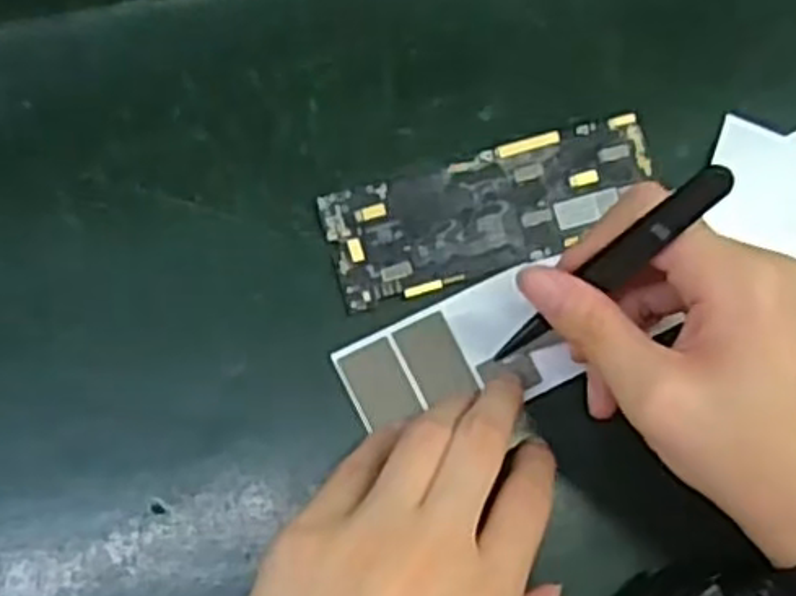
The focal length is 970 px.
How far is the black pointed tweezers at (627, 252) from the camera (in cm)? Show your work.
Opposite edges: (493, 362), (733, 174)
Actual size across the line of sight ≈ 9.6 cm
Apparent size = √((733 - 493)² + (362 - 174)²) = 305 px
Depth = focal length × actual size / apparent size = 970 × 9.6 / 305 = 30.5 cm
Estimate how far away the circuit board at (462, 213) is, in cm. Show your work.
Opposite edges: (331, 261), (651, 167)
Actual size across the line of sight ≈ 12.2 cm
Apparent size = √((651 - 331)² + (261 - 167)²) = 334 px
Depth = focal length × actual size / apparent size = 970 × 12.2 / 334 = 35.4 cm
